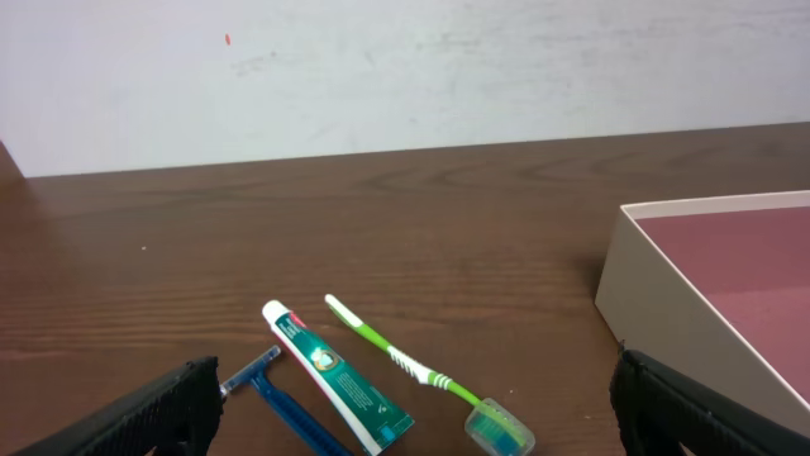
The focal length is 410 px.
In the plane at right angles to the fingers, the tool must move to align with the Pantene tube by 1.7 cm left and 14.3 cm down.
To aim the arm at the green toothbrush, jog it 5.4 cm right and 13.7 cm down.
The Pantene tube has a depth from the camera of 25.1 cm.
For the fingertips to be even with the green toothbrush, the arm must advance 8.9 cm.
